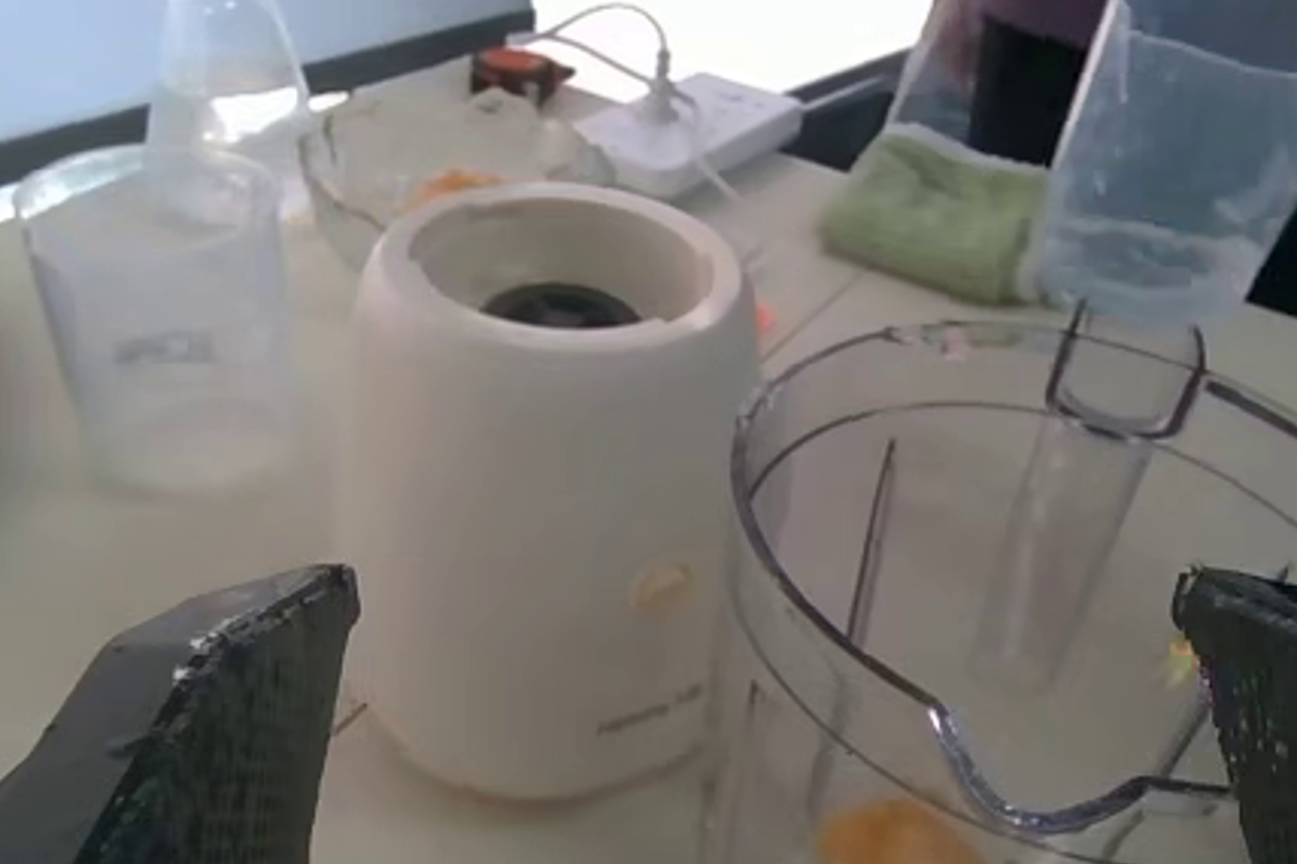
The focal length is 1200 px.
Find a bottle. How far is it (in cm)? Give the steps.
Location: (228, 92)
Edges: (165, 41), (292, 46)
Size in the image = √((292 − 165)² + (46 − 41)²) = 127 px
Real size ≈ 6.4 cm
Distance = focal length × real size ÷ size in the image = 1200 × 6.4 ÷ 127 = 60.5 cm
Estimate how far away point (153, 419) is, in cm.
46.1
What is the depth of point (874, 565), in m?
0.289
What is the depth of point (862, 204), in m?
0.714
